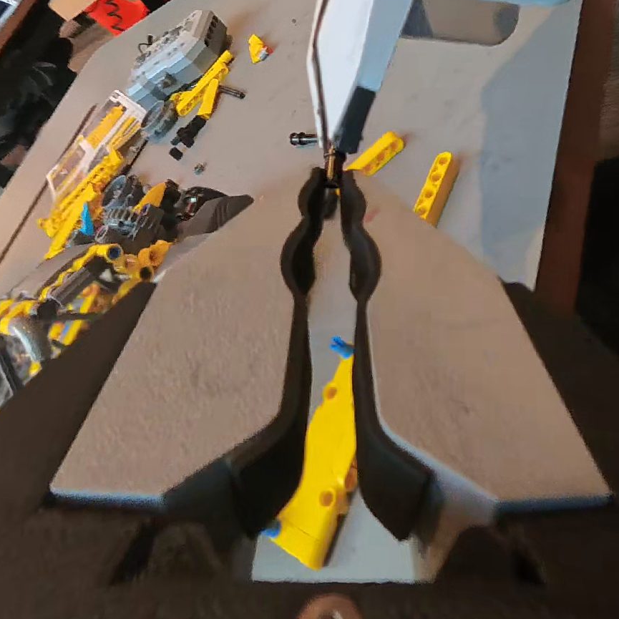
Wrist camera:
Please estimate how far the spot at column 491, row 120 lies from the spot at column 16, row 237. In cm, please. Just the number.
55.1
Need depth of the spot at column 291, row 17 from the camera. In cm, please. Just the number.
41.7
Measured from the camera, is the spot at column 16, row 237 farther than the spot at column 491, row 120?
yes
Give me the depth of the spot at column 548, row 184. In cm, please. Just the number.
19.8
Camera-wise, the spot at column 469, row 511 or the spot at column 465, row 194, which is closer?
spot at column 469, row 511
Depth estimate for the spot at column 252, row 56, please. In cm, please. Just the number.
42.1
What's the 3D distance the spot at column 469, row 511 to the spot at column 465, row 194? In cm, please. Just the number.
17.6
